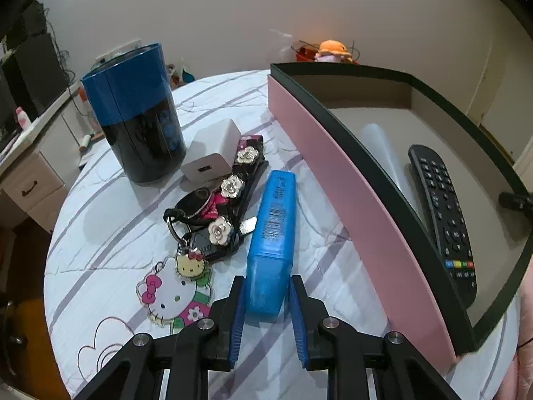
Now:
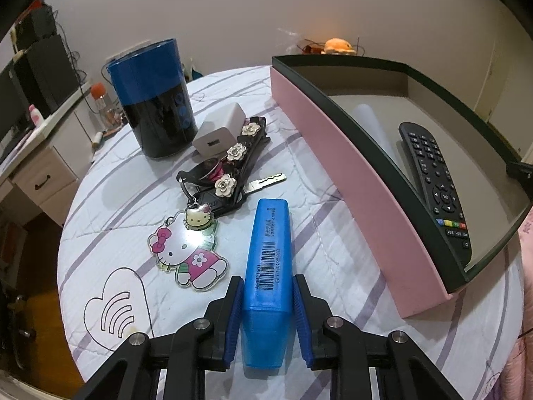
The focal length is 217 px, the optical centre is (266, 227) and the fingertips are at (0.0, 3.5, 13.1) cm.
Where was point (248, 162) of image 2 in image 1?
[246, 197]
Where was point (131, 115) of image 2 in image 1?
[108, 131]
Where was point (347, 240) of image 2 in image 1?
[355, 289]
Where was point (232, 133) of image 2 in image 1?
[226, 159]
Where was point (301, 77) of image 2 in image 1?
[301, 88]
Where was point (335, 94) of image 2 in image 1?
[336, 107]
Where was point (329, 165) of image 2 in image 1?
[335, 196]
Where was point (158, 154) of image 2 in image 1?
[142, 178]
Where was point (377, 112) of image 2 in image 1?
[385, 133]
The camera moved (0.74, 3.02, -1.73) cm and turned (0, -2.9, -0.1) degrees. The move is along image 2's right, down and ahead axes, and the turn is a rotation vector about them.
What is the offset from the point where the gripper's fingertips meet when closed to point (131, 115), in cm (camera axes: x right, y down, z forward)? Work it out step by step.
Match in image 1: (108, 131)
Lens distortion: too large to triangulate
Depth ~ 14.8 cm
Right of the camera ~ -12.1 cm
Down from the camera ~ -10.0 cm
From the fingertips = (right, down, depth) - fingertips = (-12.1, -10.0, 14.8) - (0.0, 3.5, 13.1) = (-12.1, -13.5, 1.7) cm
Between the fingers? no
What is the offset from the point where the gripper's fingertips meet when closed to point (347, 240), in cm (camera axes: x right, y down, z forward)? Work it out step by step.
Match in image 1: (355, 289)
Lens distortion: too large to triangulate
Depth ~ 13.9 cm
Right of the camera ~ 5.5 cm
Down from the camera ~ 0.9 cm
From the fingertips = (right, down, depth) - fingertips = (5.5, 0.9, 13.9) - (0.0, 3.5, 13.1) = (5.5, -2.6, 0.8) cm
Between the fingers? no
